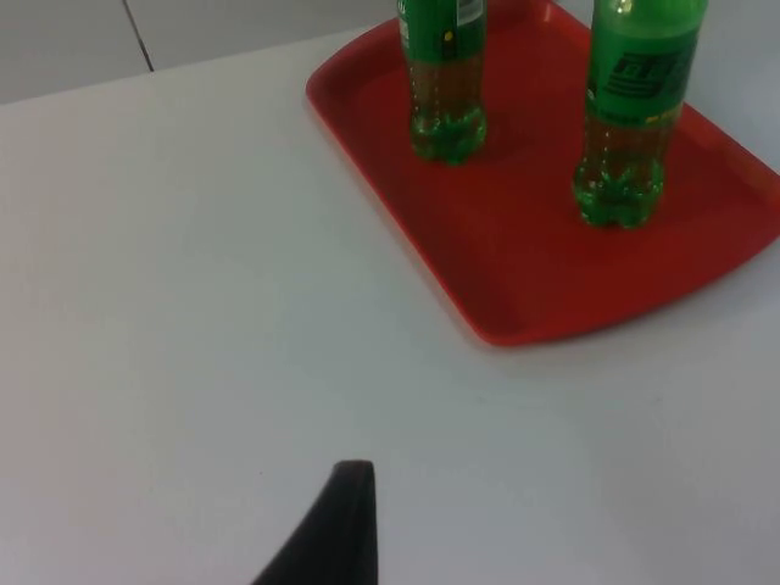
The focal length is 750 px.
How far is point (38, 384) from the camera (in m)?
0.490
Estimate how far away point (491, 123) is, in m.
0.619
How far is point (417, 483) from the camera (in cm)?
42.6
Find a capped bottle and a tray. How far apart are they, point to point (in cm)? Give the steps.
Capped bottle: pixel (634, 110), depth ≈ 45.4 cm
Tray: pixel (512, 317), depth ≈ 49.1 cm
Difference in the image plane ≈ 14.2 cm
Depth difference = 49.1 - 45.4 = 3.7 cm
Straight-line distance = √(difference in the image plane² + depth difference²) = √(14.2² + 3.7²) = 14.7 cm
